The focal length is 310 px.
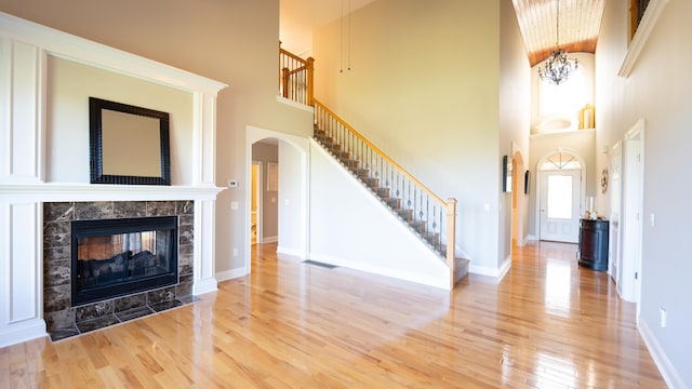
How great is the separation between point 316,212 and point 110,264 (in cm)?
334

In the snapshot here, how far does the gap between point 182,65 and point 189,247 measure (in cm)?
248

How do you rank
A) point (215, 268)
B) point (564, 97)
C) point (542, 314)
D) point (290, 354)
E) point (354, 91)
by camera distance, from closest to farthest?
point (290, 354)
point (542, 314)
point (215, 268)
point (354, 91)
point (564, 97)

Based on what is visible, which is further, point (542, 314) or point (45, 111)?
point (542, 314)

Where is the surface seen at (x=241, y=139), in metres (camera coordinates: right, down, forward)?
(-1.66, -0.87, 4.98)

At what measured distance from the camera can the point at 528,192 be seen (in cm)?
917

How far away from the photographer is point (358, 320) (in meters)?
3.36

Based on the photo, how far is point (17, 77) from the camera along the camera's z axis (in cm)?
278

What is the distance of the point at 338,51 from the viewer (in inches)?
283

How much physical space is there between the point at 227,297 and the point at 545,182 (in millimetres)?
9224

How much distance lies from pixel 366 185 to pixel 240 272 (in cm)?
259

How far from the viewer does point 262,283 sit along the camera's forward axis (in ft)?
15.1

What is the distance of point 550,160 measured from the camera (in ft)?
30.2

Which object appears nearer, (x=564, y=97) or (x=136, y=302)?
(x=136, y=302)

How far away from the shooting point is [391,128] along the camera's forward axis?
6.24m

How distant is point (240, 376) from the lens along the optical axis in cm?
235

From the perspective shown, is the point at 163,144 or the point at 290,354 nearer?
the point at 290,354

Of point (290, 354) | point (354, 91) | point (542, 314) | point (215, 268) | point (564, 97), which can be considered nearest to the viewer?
point (290, 354)

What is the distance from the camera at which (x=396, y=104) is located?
6188 mm

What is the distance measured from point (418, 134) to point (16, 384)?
575cm

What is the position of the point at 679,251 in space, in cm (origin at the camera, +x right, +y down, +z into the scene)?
(241, 41, 226)

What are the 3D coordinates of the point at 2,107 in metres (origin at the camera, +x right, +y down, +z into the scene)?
(-2.98, -0.76, 2.72)

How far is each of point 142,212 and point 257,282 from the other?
1.84 m
